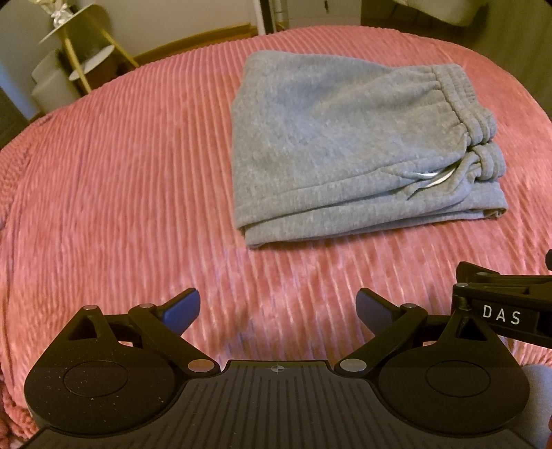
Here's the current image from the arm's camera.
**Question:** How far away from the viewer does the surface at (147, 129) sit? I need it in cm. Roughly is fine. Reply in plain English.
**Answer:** Relative to the camera, the surface at (147, 129) sits at a depth of 28 centimeters.

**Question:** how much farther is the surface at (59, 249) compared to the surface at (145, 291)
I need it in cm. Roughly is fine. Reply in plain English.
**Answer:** Taking the surface at (145, 291) as the reference, the surface at (59, 249) is farther away by 3 centimeters.

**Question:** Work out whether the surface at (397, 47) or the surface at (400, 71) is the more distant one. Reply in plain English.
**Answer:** Out of the surface at (397, 47) and the surface at (400, 71), the one further from the camera is the surface at (397, 47).

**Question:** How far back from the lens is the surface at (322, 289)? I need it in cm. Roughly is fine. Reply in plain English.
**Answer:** From the look of it, the surface at (322, 289) is 18 centimeters from the camera.

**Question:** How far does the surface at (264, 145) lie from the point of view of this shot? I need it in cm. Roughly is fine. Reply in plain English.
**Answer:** The range from the camera to the surface at (264, 145) is 19 centimeters.

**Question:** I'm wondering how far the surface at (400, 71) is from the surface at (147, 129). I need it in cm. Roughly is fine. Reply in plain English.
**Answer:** Going straight from the surface at (147, 129) to the surface at (400, 71) covers 30 centimeters.

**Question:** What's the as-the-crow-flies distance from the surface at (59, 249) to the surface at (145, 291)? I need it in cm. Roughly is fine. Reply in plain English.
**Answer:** The direct distance between the surface at (59, 249) and the surface at (145, 291) works out to 17 centimeters.

